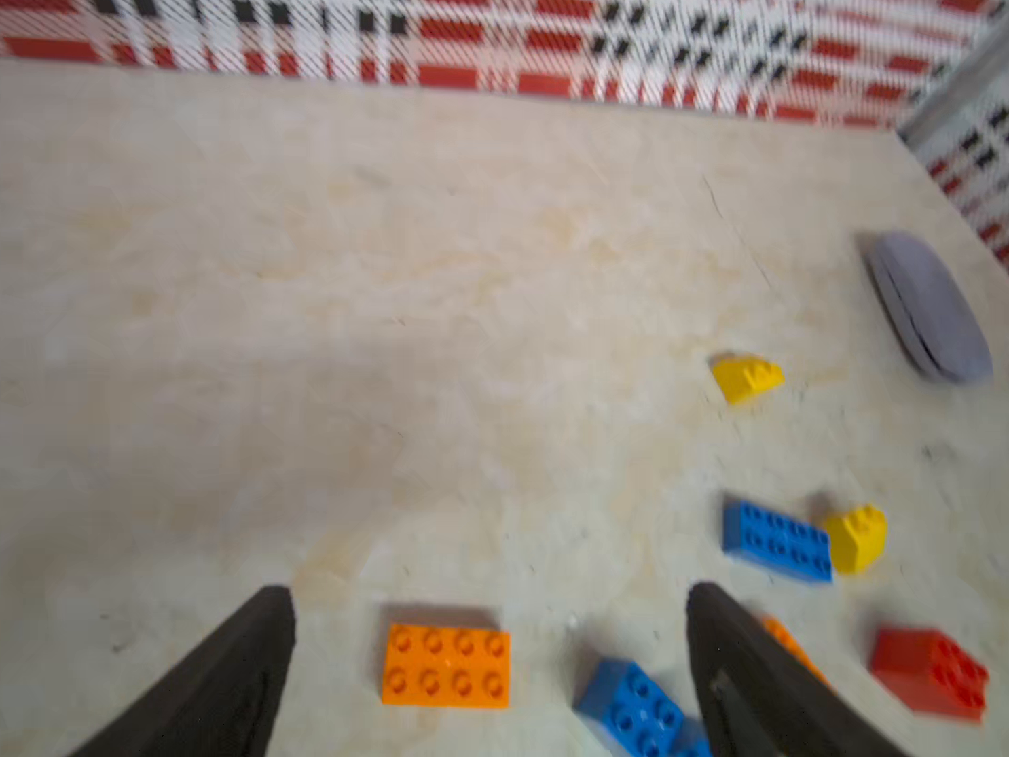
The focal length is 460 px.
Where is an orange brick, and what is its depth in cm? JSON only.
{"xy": [446, 666], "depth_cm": 22.8}
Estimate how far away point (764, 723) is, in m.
0.070
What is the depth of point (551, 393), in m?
0.335
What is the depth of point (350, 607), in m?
0.249
